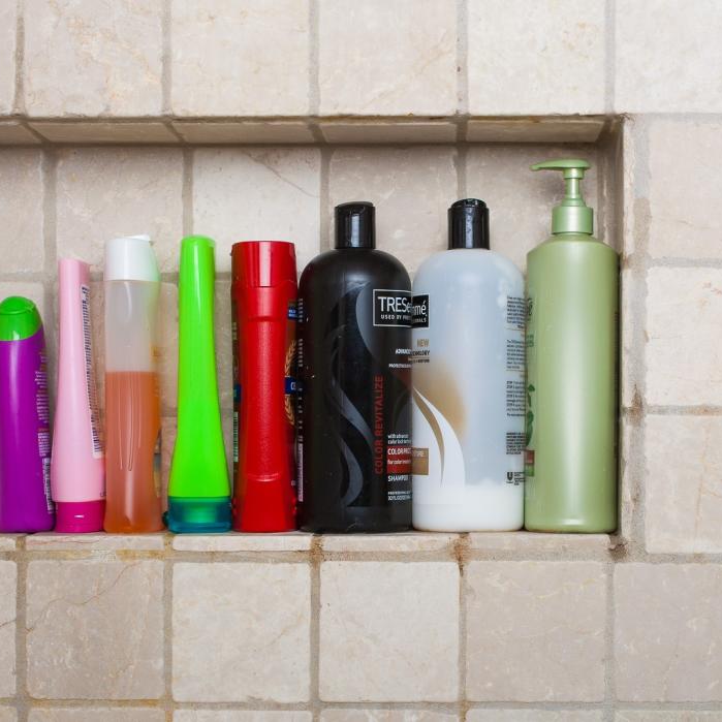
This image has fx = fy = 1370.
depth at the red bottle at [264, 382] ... 101.5cm.
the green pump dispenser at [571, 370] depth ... 100.4cm.
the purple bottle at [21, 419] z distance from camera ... 102.6cm.
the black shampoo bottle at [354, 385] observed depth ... 99.8cm.
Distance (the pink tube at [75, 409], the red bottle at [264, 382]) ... 14.4cm.
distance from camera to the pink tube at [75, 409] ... 102.3cm.
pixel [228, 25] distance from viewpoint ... 100.9cm.
